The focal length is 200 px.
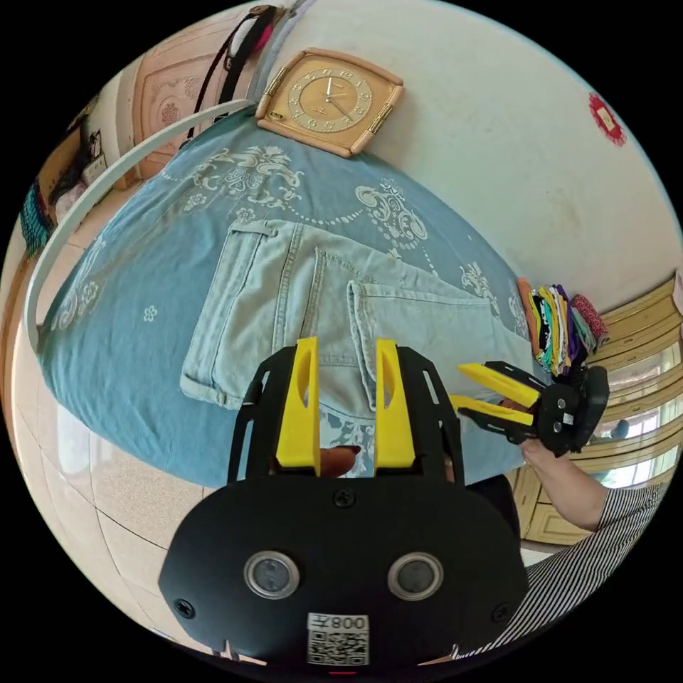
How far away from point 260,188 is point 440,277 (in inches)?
16.46

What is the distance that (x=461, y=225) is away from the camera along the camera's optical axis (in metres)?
0.566

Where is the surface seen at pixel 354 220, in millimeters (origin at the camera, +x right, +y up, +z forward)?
(20, 252, 350)

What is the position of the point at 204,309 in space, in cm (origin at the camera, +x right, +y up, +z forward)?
(-17.2, 4.6, 20.8)

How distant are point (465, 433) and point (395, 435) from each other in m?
0.355

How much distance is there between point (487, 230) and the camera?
61.1 centimetres

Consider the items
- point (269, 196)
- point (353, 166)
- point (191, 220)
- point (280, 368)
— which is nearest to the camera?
point (280, 368)

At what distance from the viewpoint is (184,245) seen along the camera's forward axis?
0.682 feet

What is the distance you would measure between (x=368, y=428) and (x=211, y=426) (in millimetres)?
193

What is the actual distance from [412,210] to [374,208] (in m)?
0.143

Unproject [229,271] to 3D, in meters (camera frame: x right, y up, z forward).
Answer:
(-0.153, 0.101, 0.230)

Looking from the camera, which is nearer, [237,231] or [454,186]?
[237,231]

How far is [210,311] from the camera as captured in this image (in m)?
0.212

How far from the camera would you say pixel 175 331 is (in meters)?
0.187

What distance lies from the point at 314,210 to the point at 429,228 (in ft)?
1.074

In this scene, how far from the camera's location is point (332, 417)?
244 millimetres

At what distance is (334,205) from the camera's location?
1.112ft

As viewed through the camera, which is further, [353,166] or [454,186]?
[454,186]

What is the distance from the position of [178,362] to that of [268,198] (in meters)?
0.304

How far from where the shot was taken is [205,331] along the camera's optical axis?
0.203 metres

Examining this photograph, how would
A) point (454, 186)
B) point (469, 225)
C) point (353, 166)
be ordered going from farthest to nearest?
point (469, 225) > point (454, 186) > point (353, 166)

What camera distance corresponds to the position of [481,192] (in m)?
0.482
